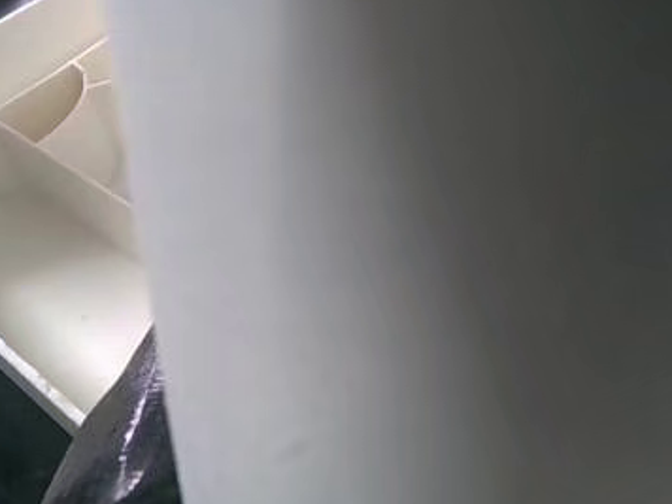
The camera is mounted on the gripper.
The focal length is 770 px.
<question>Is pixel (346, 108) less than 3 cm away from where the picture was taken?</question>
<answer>no</answer>
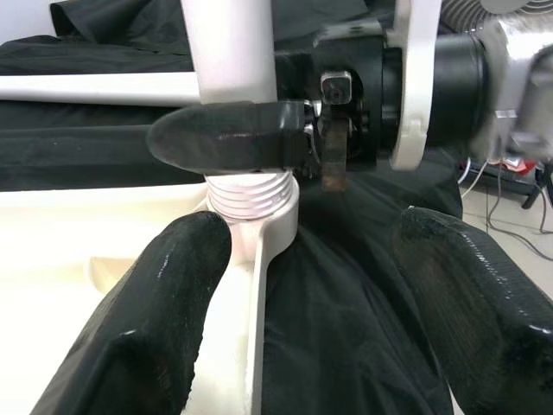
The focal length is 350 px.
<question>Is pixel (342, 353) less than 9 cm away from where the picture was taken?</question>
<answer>no</answer>
